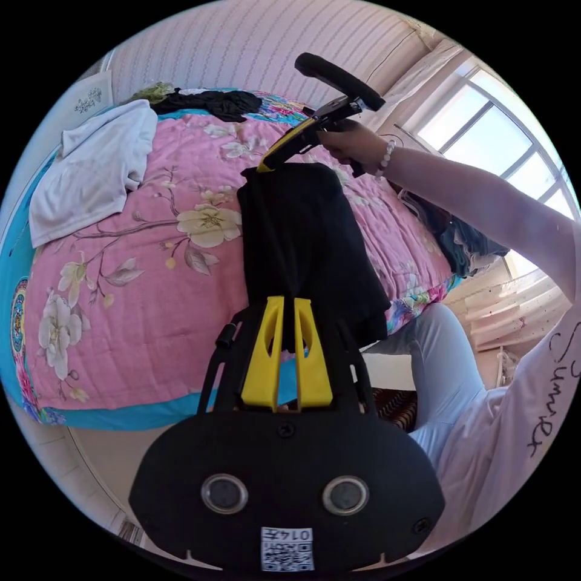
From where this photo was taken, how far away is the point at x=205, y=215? ~23.1 centimetres.
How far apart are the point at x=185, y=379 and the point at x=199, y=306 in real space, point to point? ~9.3 centimetres.
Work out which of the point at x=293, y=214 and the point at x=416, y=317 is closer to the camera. The point at x=293, y=214.
